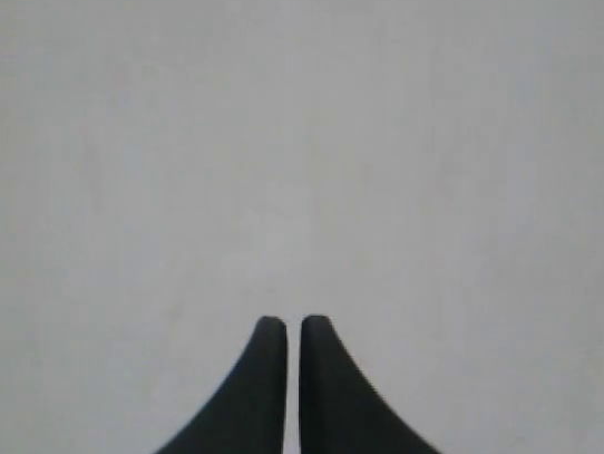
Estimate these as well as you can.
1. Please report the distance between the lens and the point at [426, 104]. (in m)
0.163 metres.
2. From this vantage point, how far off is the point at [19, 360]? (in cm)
17.6 centimetres.
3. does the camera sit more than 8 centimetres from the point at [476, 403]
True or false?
True.
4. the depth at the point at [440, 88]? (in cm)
16.3 centimetres.
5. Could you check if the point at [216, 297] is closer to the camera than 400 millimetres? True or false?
True.
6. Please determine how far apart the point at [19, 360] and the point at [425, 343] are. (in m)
0.131 metres.
